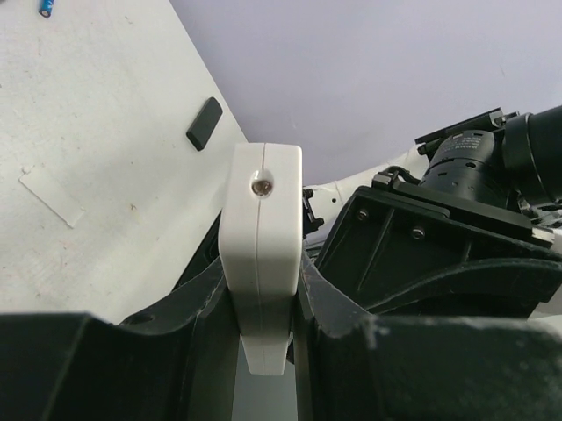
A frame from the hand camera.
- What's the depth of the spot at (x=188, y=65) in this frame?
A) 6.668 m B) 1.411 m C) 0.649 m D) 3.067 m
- C
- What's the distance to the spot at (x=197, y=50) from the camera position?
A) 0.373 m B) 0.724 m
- B
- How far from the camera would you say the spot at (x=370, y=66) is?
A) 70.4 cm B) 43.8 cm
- A
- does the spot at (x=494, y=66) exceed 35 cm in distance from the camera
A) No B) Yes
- B
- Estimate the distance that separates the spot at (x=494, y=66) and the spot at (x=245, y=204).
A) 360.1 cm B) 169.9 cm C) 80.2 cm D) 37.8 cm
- C
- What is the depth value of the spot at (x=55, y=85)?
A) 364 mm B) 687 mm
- A
